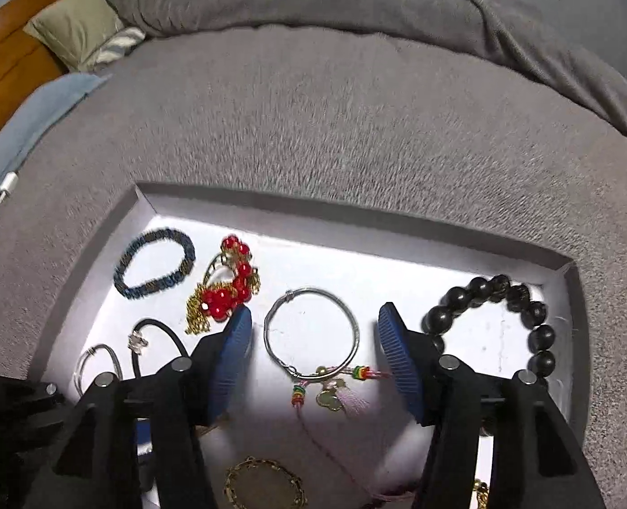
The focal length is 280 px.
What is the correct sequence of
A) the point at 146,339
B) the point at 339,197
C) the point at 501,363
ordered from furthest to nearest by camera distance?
1. the point at 339,197
2. the point at 146,339
3. the point at 501,363

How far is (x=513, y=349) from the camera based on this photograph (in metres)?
0.113

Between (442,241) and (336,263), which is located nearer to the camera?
(442,241)

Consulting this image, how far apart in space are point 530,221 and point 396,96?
0.596 ft

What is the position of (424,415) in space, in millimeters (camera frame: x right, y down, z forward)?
(32, 47, 66)

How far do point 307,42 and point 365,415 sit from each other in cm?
48.1

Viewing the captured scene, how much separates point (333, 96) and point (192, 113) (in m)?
0.159

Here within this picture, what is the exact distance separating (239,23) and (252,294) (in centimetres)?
63.1

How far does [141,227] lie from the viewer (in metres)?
0.179

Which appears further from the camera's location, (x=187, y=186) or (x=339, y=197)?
(x=339, y=197)

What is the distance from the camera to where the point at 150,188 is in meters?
0.167

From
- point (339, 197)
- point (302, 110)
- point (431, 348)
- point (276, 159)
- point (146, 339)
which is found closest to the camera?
point (431, 348)

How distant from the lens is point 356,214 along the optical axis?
0.441 ft

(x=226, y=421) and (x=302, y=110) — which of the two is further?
(x=302, y=110)

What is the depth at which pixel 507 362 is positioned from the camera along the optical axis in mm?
110

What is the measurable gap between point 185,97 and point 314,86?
0.555 ft

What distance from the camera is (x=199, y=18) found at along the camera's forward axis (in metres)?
0.468

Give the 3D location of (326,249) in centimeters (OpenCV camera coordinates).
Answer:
(0.7, -0.3, 15.7)

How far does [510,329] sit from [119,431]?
17.2cm

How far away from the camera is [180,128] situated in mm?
248

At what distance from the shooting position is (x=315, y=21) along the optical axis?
39.4 cm

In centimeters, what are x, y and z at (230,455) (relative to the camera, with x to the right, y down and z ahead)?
(-4.0, 9.8, 10.4)

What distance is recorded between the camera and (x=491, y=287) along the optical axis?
123 millimetres
